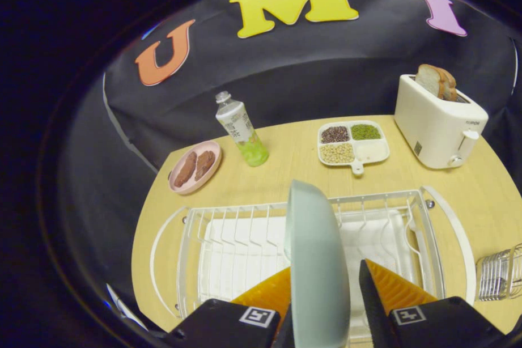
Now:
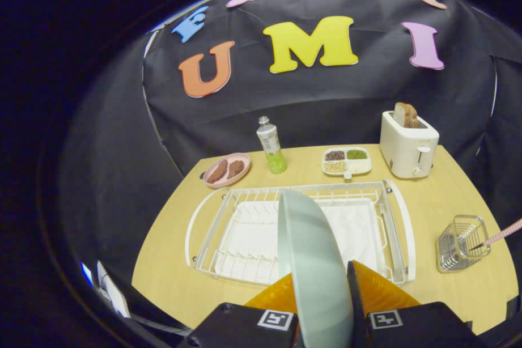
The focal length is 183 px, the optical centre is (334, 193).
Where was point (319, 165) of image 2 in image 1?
[314, 151]
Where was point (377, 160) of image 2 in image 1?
[394, 141]
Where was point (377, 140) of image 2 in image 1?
[390, 110]
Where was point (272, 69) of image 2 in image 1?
[241, 34]
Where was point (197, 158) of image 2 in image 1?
[168, 151]
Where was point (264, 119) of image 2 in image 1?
[224, 96]
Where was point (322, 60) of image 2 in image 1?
[309, 16]
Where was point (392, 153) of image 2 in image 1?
[420, 133]
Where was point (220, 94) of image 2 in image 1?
[179, 75]
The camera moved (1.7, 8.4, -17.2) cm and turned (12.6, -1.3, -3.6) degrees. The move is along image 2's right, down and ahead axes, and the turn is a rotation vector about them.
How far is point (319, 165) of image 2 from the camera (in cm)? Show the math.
Same point in image 1: (314, 151)
Lens distortion: too large to triangulate
Estimated depth ≈ 61.9 cm
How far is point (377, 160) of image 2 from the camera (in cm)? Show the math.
Same point in image 1: (394, 141)
Lens distortion: too large to triangulate
Estimated depth ≈ 62.2 cm
